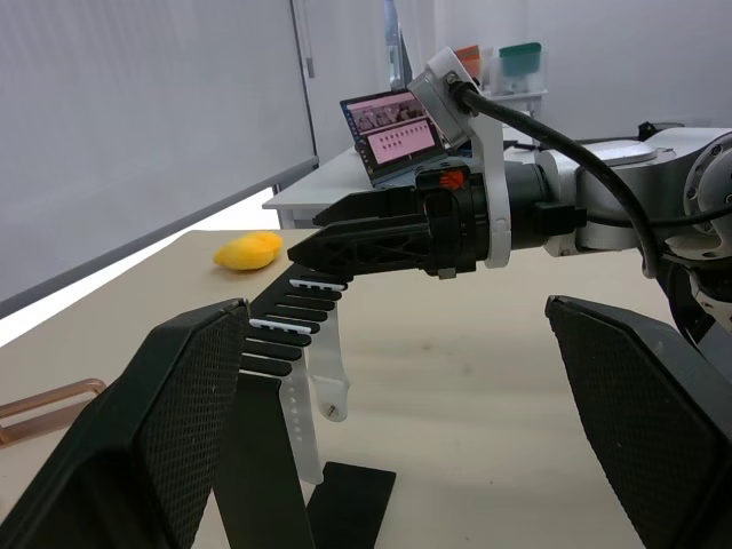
[INFO] Distance (point (152, 413), point (619, 159)) (m): 0.244
[INFO] 3D dist point (301, 311) to point (292, 439) (m): 0.058
[INFO] depth to point (682, 410) (m): 0.060
[INFO] point (292, 439) depth from viewpoint (m): 0.204
[INFO] point (355, 136) distance to camera (m): 1.022
[INFO] point (447, 50)/point (152, 413) farther from lens: point (447, 50)
[INFO] point (301, 311) depth from viewpoint (m): 0.206
[INFO] point (619, 159) range from camera (m): 0.228
